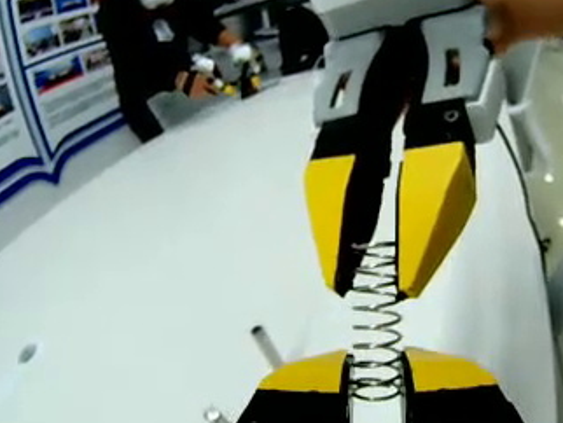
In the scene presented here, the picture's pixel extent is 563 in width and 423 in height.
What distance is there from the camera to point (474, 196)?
110 millimetres

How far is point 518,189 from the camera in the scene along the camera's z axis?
0.412 metres

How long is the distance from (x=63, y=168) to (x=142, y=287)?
200.4 cm

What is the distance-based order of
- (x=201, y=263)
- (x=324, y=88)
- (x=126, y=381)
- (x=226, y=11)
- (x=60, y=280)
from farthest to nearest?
(x=226, y=11) > (x=60, y=280) > (x=201, y=263) > (x=126, y=381) > (x=324, y=88)

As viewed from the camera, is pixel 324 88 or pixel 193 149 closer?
pixel 324 88

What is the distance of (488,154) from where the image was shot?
0.516 meters

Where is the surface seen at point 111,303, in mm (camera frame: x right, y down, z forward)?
(-245, 130, 473)

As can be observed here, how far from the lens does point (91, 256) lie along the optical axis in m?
0.621

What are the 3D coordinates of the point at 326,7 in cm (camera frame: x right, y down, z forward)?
(1.8, -9.7, 15.8)

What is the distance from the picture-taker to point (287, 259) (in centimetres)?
44.7

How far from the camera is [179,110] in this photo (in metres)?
1.470

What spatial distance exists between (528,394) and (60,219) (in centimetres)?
102.8

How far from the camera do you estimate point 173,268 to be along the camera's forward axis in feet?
1.660

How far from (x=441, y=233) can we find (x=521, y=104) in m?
0.979

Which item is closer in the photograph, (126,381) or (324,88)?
(324,88)

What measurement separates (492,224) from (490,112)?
31.5cm

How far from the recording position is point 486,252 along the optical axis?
0.342 m

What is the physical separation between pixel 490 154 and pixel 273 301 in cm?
40.6

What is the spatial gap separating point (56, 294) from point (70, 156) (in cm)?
190.0

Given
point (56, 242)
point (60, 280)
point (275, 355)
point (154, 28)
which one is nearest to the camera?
point (275, 355)

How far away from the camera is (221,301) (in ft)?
1.358

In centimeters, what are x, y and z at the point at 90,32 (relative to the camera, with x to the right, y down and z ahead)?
(-137.6, -113.9, 206.9)

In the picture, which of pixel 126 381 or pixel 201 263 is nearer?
pixel 126 381
